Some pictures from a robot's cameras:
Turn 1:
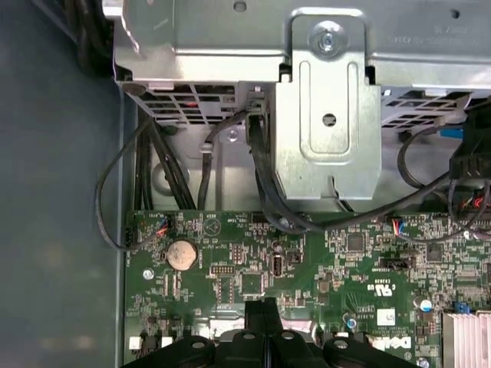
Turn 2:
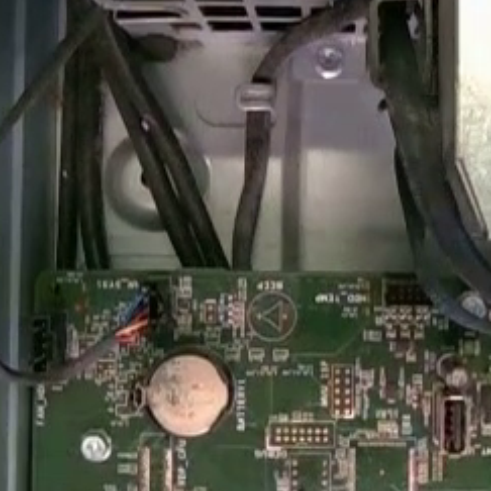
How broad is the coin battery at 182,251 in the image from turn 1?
22 mm
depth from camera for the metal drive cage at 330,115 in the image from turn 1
138 mm
